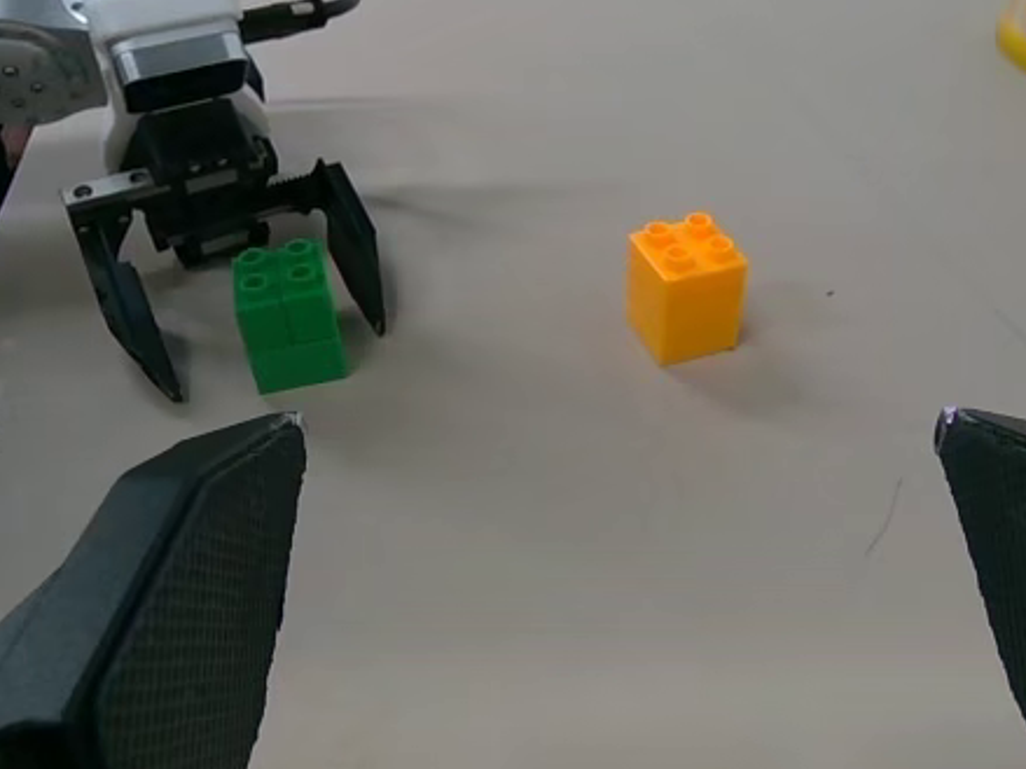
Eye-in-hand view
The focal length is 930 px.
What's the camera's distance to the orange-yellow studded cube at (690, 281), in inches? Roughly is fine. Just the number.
12

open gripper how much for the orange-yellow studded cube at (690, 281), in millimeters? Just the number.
42

